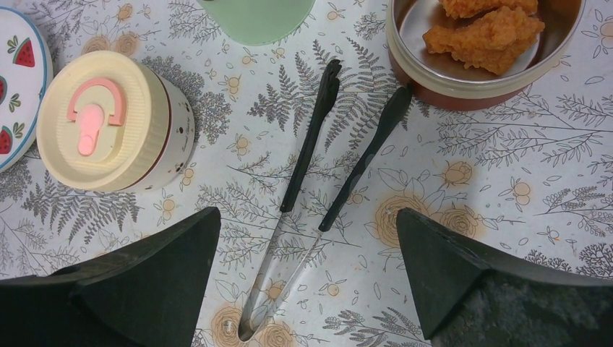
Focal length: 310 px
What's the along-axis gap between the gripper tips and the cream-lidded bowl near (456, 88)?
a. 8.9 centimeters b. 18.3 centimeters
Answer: a
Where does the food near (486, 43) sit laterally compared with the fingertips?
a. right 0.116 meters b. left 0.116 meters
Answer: a
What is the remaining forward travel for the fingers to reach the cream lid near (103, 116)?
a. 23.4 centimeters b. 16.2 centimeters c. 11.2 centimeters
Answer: c
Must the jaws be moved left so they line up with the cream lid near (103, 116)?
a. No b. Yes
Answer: b
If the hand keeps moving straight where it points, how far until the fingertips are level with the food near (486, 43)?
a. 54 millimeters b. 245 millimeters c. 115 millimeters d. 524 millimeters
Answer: c
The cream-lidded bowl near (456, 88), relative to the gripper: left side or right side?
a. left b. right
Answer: b
